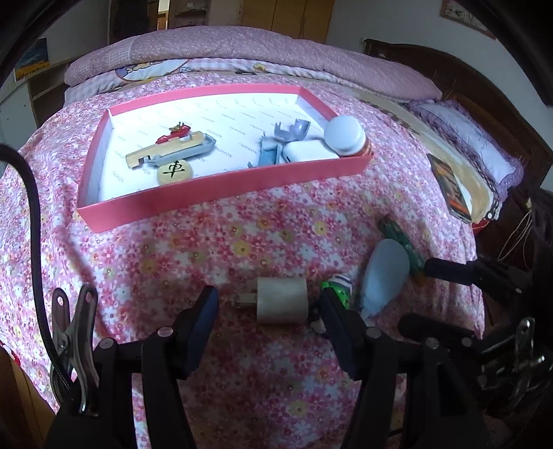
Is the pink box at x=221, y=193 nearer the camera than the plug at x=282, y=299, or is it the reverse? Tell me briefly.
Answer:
The plug, it seems.
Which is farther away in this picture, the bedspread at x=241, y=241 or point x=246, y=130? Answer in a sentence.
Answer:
That's point x=246, y=130.
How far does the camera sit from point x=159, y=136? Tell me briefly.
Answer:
19.4 centimetres, roughly.
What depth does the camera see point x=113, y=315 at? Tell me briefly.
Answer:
10.7 centimetres from the camera.
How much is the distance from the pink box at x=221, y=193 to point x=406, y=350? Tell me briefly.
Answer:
~15.7 centimetres
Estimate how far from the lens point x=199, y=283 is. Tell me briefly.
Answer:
Somewhere near 13.1 centimetres.
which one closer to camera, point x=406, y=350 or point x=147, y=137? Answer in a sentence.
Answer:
I'd say point x=406, y=350.
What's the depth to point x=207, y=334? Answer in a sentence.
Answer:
That's 9.1 centimetres.
